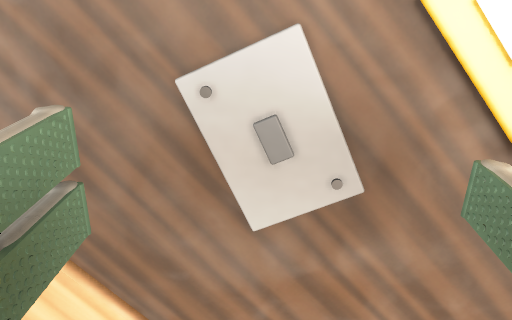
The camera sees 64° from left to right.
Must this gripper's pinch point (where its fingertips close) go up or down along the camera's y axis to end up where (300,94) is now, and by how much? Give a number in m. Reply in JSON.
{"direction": "up", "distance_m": 0.043}

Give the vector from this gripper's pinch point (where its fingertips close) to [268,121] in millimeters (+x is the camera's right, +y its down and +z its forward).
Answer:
(0, -29, 38)

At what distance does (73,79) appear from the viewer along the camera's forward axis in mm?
215

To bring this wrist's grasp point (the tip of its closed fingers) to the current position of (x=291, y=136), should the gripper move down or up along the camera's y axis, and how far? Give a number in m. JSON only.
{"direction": "up", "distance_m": 0.021}

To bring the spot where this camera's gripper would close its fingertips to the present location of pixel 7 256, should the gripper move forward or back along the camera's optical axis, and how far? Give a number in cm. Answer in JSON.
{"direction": "back", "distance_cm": 4.5}

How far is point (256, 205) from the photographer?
23.7cm

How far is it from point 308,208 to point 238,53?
0.096 meters

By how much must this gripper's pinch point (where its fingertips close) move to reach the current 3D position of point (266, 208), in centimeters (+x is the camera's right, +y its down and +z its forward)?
(-0.1, 1.9, 6.2)

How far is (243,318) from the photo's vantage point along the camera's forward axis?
0.902 ft

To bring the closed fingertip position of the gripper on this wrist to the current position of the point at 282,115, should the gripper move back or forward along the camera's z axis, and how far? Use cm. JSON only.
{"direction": "forward", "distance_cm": 4.0}

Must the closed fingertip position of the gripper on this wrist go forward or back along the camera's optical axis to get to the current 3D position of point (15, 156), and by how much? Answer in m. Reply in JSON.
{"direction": "back", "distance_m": 0.044}

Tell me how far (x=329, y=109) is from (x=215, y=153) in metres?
0.066

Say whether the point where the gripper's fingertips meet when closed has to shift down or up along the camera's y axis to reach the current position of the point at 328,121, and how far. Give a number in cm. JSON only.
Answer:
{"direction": "up", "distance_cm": 2.9}

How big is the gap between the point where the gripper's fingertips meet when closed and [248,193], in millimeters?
61

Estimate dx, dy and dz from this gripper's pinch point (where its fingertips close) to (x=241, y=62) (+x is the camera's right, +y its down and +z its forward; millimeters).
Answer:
(-14, -58, 30)

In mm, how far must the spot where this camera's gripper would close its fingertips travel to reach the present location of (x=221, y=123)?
57

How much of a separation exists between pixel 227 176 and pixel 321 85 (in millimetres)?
72

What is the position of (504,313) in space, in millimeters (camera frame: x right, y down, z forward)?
(160, 99, 264)

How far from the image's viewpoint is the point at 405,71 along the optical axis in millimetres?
206

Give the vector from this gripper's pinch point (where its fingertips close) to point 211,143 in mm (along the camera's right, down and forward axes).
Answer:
(-31, -18, 48)
